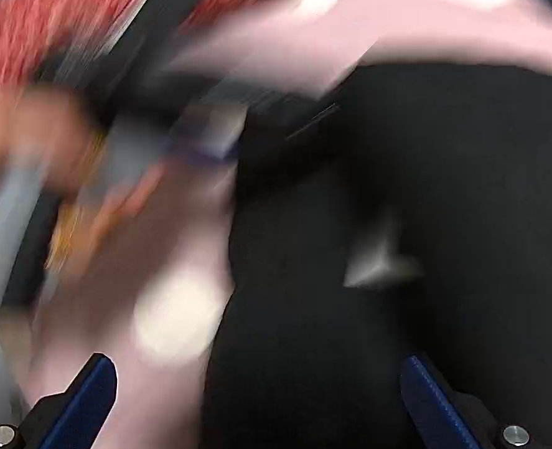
the spot at pixel 325,267 depth (from camera) (inches):
7.7
the spot at pixel 453,403 z-depth (inches):
3.2
viewer distance to the spot at pixel 383,129 (inches):
6.4
the spot at pixel 251,351 camera range (inches):
8.0
